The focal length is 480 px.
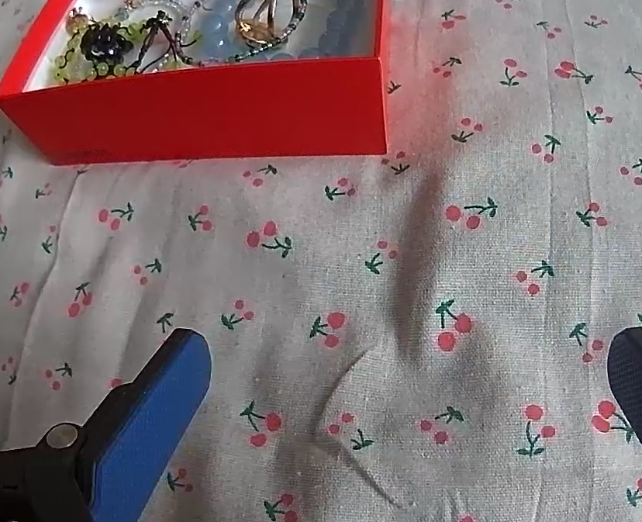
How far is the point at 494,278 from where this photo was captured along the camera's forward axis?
16.1 centimetres

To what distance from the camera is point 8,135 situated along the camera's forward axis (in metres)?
0.237

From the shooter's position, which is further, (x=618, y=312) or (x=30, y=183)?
(x=30, y=183)

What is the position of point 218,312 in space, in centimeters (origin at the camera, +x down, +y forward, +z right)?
(2.1, 18.3, -4.0)

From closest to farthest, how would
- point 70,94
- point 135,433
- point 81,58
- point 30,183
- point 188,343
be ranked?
1. point 135,433
2. point 188,343
3. point 70,94
4. point 81,58
5. point 30,183

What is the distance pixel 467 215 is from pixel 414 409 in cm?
7.3

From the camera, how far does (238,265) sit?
18.8 centimetres

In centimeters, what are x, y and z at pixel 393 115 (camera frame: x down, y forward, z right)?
(-6.3, 19.8, 3.1)

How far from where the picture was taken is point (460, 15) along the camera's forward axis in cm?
21.0

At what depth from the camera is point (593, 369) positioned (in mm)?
144

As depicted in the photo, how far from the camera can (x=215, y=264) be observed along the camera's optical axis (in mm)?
190

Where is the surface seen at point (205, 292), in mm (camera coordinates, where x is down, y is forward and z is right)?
(13, 187, -46)

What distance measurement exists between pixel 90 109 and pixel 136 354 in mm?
101

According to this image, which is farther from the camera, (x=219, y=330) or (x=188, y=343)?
(x=219, y=330)

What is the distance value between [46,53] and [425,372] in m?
0.232

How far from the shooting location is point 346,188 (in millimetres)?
190

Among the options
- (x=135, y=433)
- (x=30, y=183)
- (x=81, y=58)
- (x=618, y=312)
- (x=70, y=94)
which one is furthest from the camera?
(x=30, y=183)

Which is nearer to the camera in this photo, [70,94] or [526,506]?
[526,506]

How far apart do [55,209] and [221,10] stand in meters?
0.126

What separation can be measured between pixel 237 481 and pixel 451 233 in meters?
0.117

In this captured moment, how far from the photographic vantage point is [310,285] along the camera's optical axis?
7.02 inches

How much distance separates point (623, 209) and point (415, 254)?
0.084 meters

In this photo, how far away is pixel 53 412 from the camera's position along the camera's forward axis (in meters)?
0.176
